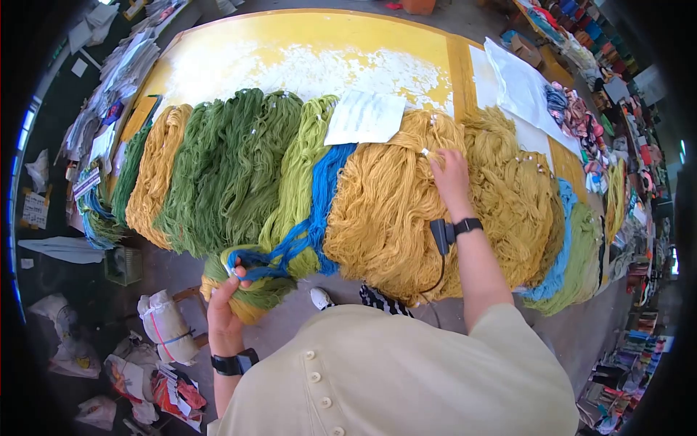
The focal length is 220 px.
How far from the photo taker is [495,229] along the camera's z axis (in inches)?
20.85

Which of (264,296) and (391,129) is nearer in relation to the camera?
(264,296)

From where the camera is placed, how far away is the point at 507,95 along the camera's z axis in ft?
2.323

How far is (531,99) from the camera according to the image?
30.12 inches

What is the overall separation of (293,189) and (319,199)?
0.258ft

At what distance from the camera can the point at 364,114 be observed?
1.948ft

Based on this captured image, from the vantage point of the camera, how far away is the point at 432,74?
2.364 feet

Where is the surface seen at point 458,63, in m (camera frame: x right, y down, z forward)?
(0.475, -0.698, 0.722)

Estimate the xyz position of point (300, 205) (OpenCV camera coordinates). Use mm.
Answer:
(-132, -40, 567)

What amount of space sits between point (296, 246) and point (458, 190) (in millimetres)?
399

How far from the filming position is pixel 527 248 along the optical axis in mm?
528

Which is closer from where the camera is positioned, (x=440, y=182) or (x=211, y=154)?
(x=440, y=182)

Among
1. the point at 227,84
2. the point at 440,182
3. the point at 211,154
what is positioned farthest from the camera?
the point at 227,84

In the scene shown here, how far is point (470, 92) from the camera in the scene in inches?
28.60

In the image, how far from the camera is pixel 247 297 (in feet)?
1.009

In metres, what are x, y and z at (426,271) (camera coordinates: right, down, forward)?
(0.198, 0.132, 0.557)

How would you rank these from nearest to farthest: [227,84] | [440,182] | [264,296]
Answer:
[264,296]
[440,182]
[227,84]

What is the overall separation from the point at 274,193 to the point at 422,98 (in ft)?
2.026

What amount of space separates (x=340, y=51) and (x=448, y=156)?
0.656m

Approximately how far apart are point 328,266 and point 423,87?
2.386ft

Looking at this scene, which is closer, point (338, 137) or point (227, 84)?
point (338, 137)

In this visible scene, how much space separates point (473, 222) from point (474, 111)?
2.003ft

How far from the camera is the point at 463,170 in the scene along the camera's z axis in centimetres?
42.1
